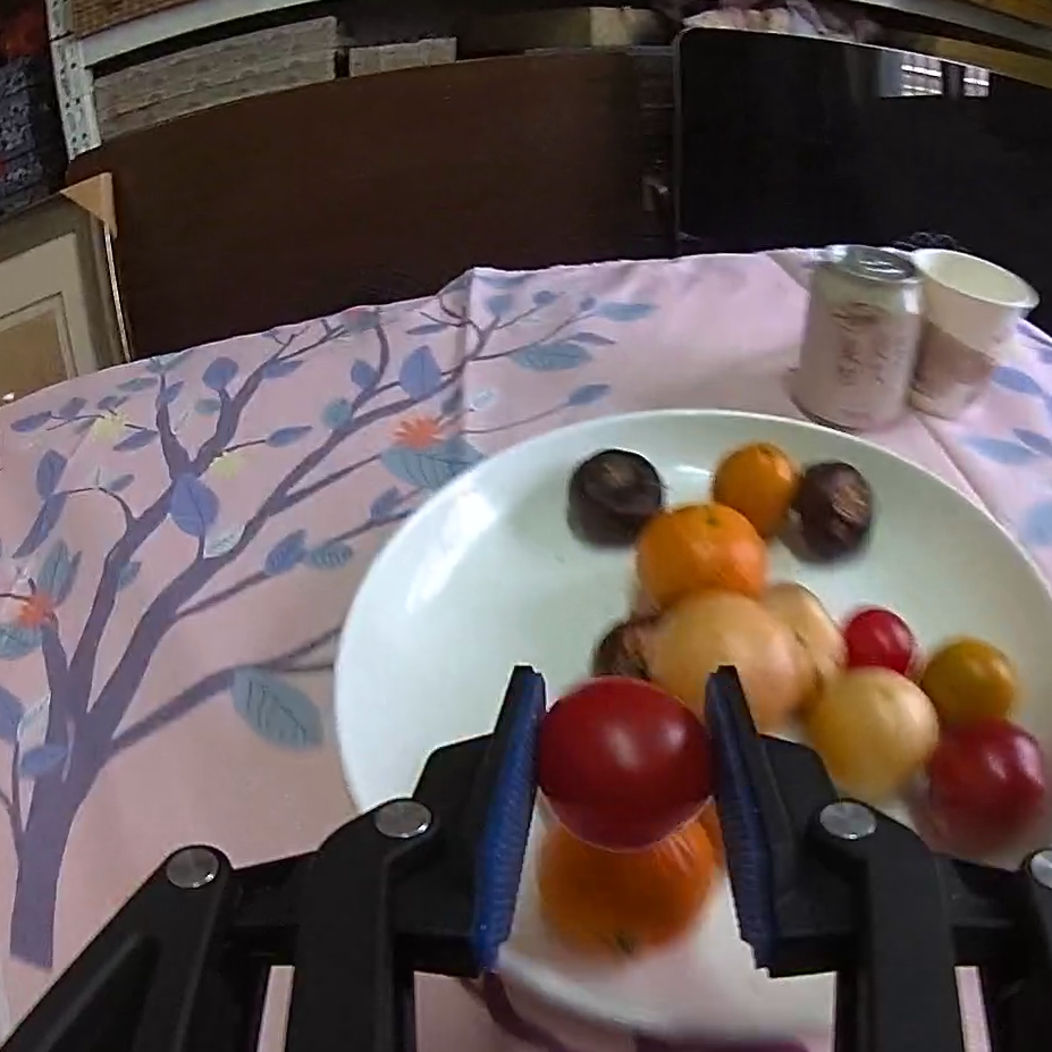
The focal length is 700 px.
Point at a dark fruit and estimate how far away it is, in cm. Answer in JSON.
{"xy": [616, 489], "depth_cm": 28.7}
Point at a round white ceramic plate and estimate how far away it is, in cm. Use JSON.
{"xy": [484, 586], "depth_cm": 26.7}
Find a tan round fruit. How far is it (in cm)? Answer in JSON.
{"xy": [874, 730], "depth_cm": 18.9}
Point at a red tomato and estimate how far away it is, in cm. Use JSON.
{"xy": [622, 755], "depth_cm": 10.5}
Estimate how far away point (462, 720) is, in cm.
22.4
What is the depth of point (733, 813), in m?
0.090
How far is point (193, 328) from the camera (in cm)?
90.9
